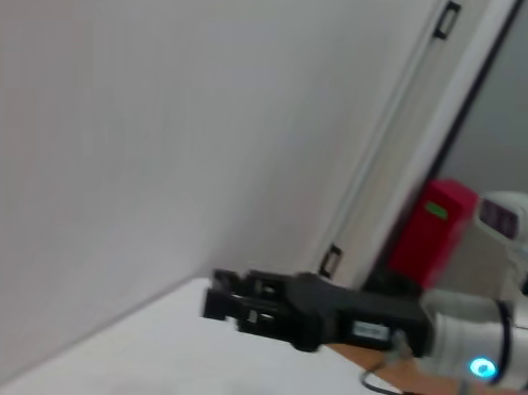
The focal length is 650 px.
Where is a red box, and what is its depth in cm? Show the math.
Pixel: (433, 225)
Edge pixels: (406, 278), (458, 182)
Span in pixels = sqrt((458 - 406)^2 + (278 - 182)^2) = 109 px
Actual span ≈ 44.9 cm
Depth = focal length * actual span / span in pixels = 650 * 44.9 / 109 = 267.8 cm
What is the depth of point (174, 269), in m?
0.71
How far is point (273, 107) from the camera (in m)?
0.74
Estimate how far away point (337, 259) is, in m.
2.07
